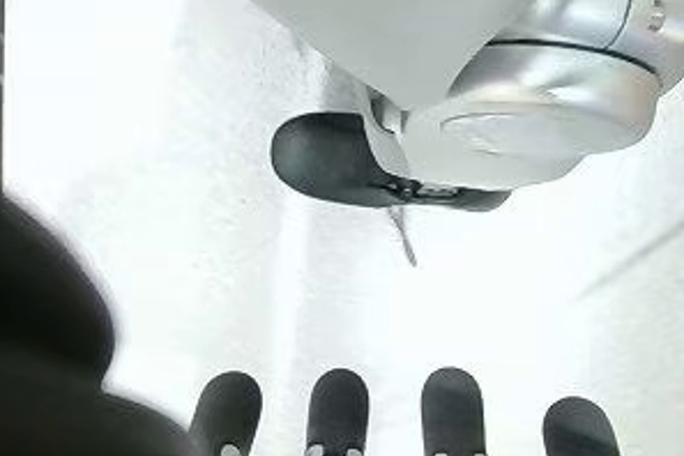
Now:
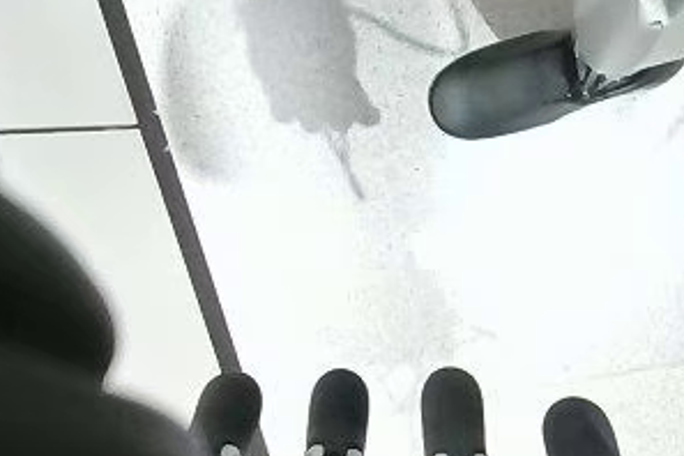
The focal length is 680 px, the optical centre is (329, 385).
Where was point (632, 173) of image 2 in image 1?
[437, 285]
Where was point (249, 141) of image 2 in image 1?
[91, 111]
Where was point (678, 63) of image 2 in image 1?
[500, 199]
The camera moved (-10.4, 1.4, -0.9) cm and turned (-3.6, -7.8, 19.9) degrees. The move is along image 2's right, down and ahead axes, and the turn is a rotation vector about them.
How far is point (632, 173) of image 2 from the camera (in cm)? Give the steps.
Match in image 1: (437, 285)
Lens distortion: small
With the camera's turn undone = (437, 285) rotated by (3.6, 7.8, -19.9) degrees = (484, 190)
Parallax in x = 484 - 632 = -148 px
Pixels from centre = 484 - 329 = 155 px
Depth = (focal length * move right - pixels from centre * move ahead) / parallax = (680 * (-10.4) - 155 * (-0.9)) / (-148) = (-7072 - (-139.5)) / (-148) = -6932.5 / (-148) = 46.8 cm
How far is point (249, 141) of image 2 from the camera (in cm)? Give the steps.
Match in image 1: (91, 111)
Lens distortion: small
With the camera's turn undone = (91, 111) rotated by (3.6, 7.8, -19.9) degrees = (102, 155)
Parallax in x = 102 - 249 = -147 px
Pixels from centre = 102 - 329 = -227 px
Depth = (focal length * move right - pixels from centre * move ahead) / parallax = (680 * (-10.4) - (-227) * (-0.9)) / (-147) = (-7072 - 204.3) / (-147) = -7276.3 / (-147) = 49.5 cm
